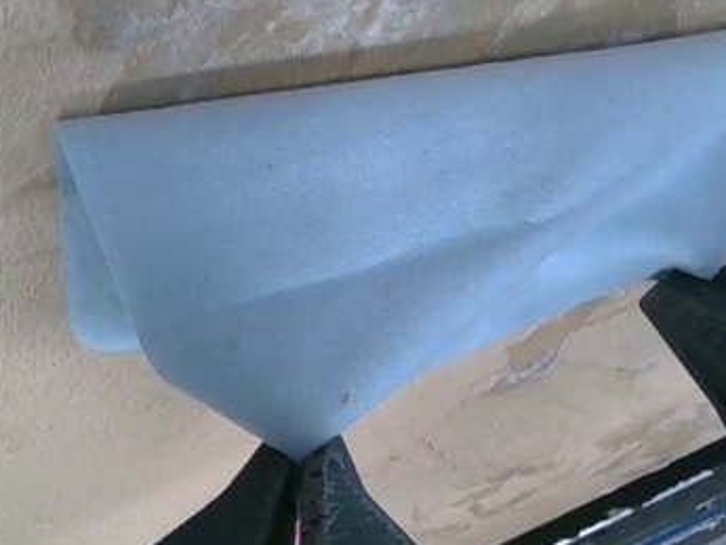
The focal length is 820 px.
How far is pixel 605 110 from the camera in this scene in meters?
0.140

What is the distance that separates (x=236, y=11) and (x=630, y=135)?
7.3cm

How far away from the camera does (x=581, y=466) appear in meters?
0.301

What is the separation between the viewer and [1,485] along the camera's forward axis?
173mm

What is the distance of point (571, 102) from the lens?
0.137 meters

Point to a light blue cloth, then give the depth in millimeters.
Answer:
[424, 238], 139 millimeters

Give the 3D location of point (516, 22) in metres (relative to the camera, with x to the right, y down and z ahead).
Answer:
(0.024, -0.039, 0.131)

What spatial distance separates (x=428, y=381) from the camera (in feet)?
0.683

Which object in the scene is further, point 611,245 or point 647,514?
point 647,514

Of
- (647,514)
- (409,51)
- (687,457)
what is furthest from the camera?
(647,514)

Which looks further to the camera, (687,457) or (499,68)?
(687,457)

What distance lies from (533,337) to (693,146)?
7.2 centimetres

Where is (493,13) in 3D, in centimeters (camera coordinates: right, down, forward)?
(2.0, -4.0, 12.8)

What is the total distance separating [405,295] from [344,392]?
0.020 meters

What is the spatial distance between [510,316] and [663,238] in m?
0.034

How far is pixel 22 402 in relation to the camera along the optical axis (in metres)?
0.155

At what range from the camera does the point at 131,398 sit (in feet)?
0.548

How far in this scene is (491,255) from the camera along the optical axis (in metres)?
0.146
